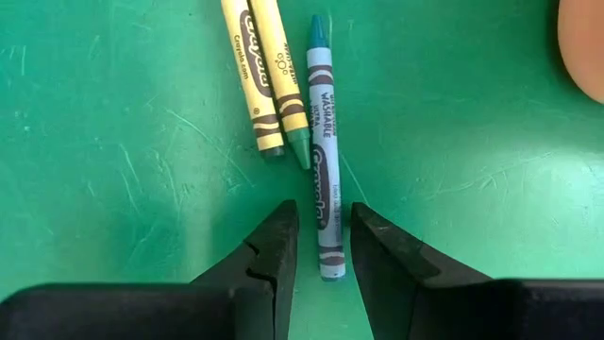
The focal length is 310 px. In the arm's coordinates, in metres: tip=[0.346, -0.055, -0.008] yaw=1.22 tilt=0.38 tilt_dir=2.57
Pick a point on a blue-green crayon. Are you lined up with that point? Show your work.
Blue-green crayon: at (322, 170)
Going straight down, the gripper lands at: (328, 221)
Gap right in the image ≈ -0.004 m
Gap up in the image ≈ 0.019 m
Image right, in the arm's axes = (cos(yaw), sin(yaw)) = (cos(1.22), sin(1.22)) = (0.344, 0.939)
Image up, in the arm's axes = (-sin(yaw), cos(yaw)) = (-0.939, 0.344)
Move = gap right × image right + gap up × image up = -0.004 × (0.344, 0.939) + 0.019 × (-0.939, 0.344) = (-0.019, 0.003) m
Target = tip + move = (0.346, -0.055) + (-0.019, 0.003) = (0.327, -0.052) m
Distance to move = √((-0.019)² + 0.003²) = 0.019 m
Lined up (within 0.02 m)? 0.019 < 0.02, so yes
